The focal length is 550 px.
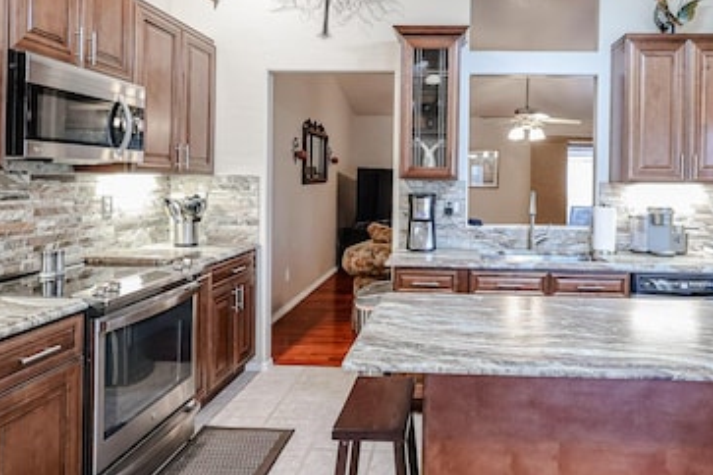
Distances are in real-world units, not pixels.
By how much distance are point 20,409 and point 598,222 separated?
3.17 m

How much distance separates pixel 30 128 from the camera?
2351 millimetres

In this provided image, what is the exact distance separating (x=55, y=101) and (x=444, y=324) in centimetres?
188

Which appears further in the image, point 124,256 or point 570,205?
point 570,205

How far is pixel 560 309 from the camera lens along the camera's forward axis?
1.98m

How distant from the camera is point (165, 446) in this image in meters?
2.95

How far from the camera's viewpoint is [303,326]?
546 cm

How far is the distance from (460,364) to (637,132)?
2.64m

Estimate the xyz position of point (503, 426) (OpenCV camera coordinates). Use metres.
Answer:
(0.44, 0.55, 1.64)

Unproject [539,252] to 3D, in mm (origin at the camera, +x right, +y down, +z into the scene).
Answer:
(1325, 102, 3828)

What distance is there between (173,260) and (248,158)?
44.2 inches

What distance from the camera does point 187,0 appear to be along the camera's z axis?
4116 mm

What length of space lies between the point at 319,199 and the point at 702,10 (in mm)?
4912

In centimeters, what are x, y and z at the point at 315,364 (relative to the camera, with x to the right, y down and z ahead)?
(-28, 94, 439)

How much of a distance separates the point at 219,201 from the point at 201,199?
10.7 inches

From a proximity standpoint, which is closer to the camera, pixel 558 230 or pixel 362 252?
pixel 558 230

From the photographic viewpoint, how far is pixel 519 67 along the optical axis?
3.67 m

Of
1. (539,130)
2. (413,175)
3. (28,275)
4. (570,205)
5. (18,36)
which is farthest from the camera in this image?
(539,130)

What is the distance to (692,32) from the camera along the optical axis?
3.46m

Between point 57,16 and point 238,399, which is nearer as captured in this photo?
point 57,16

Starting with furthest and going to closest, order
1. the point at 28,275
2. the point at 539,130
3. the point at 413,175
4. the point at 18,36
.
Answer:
the point at 539,130, the point at 413,175, the point at 28,275, the point at 18,36

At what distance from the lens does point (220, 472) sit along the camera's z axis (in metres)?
2.94

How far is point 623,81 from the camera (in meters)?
3.38
